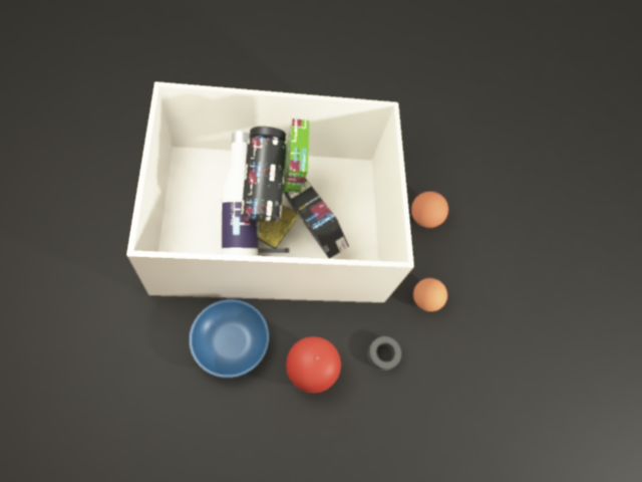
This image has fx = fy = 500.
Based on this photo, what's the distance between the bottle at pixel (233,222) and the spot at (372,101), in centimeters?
Around 31.0 cm
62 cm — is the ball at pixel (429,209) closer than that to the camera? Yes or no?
No
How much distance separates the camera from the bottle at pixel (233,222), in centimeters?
Around 79.4 cm
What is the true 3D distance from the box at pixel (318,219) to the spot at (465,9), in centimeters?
Around 78.6 cm
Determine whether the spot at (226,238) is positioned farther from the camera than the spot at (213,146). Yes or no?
No
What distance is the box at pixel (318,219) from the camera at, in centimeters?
Around 77.6 cm
